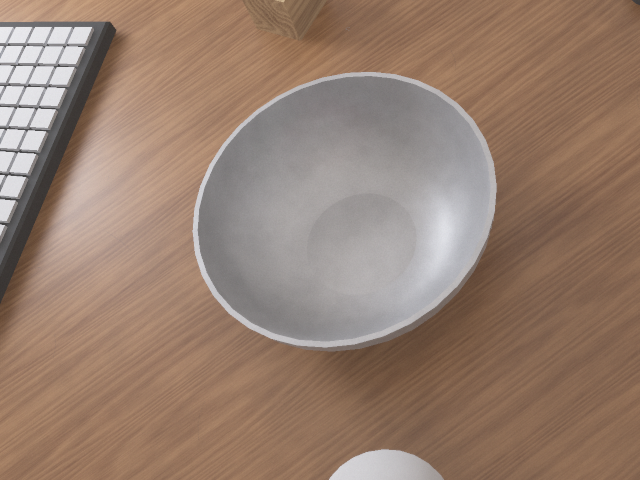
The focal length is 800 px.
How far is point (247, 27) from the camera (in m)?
0.59
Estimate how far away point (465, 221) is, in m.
0.44
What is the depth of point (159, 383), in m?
0.47
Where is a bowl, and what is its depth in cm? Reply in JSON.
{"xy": [345, 211], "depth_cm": 48.7}
